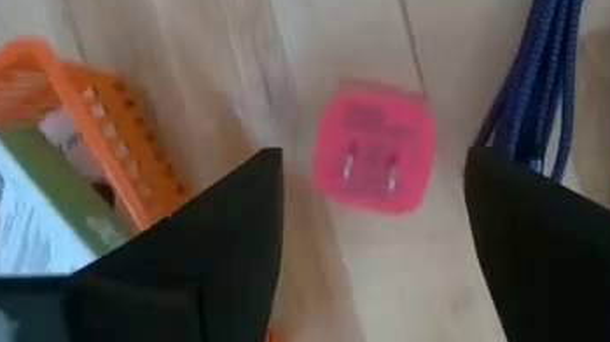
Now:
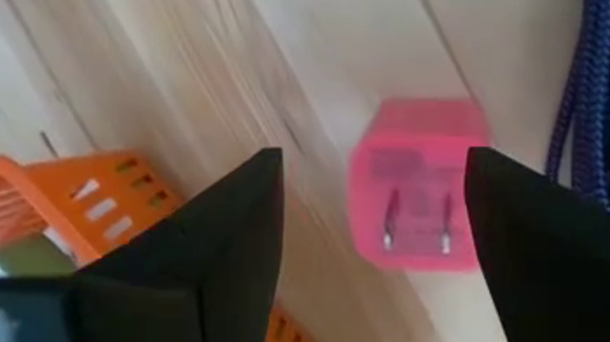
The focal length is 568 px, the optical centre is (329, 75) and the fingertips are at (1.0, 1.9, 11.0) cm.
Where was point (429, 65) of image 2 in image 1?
[395, 60]
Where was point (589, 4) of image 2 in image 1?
[527, 39]
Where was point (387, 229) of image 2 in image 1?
[342, 170]
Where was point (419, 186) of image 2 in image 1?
[375, 143]
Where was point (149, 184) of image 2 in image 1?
[131, 107]
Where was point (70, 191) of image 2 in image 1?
[80, 88]
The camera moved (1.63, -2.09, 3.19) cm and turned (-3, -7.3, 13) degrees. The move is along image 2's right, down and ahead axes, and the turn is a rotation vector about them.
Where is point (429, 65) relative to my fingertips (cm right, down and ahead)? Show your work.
Same point in image 1: (395, 60)
Lens distortion: small
With the camera's turn undone = (395, 60) rotated by (3, 7.3, -13) degrees = (461, 7)
Shift in y = 7 - 65 = -58 px
Pixels from centre = 7 - 75 = -68 px
Depth = (focal length · move down - pixels from centre · move ahead) / shift = (568 · (-2.09) - (-68) · 3.19) / (-58) = (-1187.12 - (-216.92)) / (-58) = -970.2 / (-58) = 16.7 cm
Right of the camera = (x - centre x) · depth / focal length = (429 - 329) · 16.7 / 568 = 2.9 cm
Down from the camera = (y - centre y) · depth / focal length = (65 - 75) · 16.7 / 568 = -0.3 cm
Offset = (right, down, depth) - fingertips = (2.9, -0.3, 16.7) - (1.0, 1.9, 11.0) = (1.9, -2.2, 5.7) cm
Between the fingers? no
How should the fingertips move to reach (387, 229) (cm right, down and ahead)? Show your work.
Same point in image 1: (342, 170)
Lens distortion: small
With the camera's turn undone = (342, 170) rotated by (3, 7.3, -13) degrees = (432, 127)
Shift in y = 127 - 229 = -102 px
Pixels from centre = 127 - 75 = 52 px
Depth = (focal length · move down - pixels from centre · move ahead) / shift = (568 · (-2.09) - 52 · 3.19) / (-102) = (-1187.12 - 165.88) / (-102) = -1353 / (-102) = 13.3 cm
Right of the camera = (x - centre x) · depth / focal length = (387 - 329) · 13.3 / 568 = 1.4 cm
Down from the camera = (y - centre y) · depth / focal length = (229 - 75) · 13.3 / 568 = 3.6 cm
Offset = (right, down, depth) - fingertips = (1.4, 3.6, 13.3) - (1.0, 1.9, 11.0) = (0.4, 1.7, 2.3) cm
Between the fingers? no
